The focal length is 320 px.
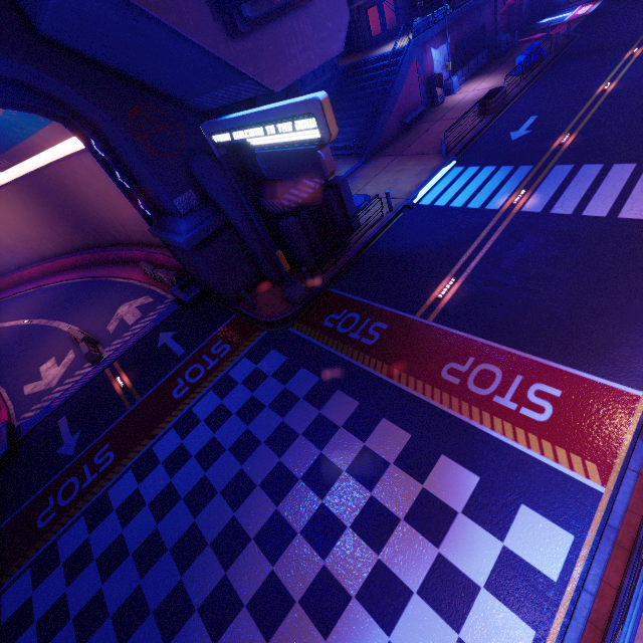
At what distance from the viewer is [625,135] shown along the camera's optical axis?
47.4ft

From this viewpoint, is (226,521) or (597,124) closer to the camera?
(226,521)

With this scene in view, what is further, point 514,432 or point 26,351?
point 26,351

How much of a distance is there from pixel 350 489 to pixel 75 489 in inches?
402

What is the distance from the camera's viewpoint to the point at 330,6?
9.70m

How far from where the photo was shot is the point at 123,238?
951 inches

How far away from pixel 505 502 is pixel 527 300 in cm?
622

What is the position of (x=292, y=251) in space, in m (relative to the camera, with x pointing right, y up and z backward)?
(-1.33, 3.24, -14.93)

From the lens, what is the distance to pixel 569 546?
20.2ft

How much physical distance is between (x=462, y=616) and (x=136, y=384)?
46.6ft

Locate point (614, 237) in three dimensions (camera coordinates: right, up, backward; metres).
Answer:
(9.82, 2.81, -10.78)

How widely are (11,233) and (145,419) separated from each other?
28739mm

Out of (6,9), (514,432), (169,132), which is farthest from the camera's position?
(169,132)

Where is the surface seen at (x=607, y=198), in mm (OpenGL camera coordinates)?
(10794, 4648, -12141)

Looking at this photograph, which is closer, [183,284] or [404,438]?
[404,438]

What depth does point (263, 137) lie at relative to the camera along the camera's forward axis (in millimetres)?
8156

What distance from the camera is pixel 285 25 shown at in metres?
8.98

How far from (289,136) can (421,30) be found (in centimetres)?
2499

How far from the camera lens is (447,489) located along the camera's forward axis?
7500mm

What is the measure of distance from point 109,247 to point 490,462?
97.1ft

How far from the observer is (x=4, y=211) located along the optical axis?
26.9 meters

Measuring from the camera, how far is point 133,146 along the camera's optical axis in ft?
37.9

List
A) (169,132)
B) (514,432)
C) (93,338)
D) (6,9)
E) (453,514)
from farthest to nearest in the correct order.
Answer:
(93,338) → (169,132) → (6,9) → (514,432) → (453,514)
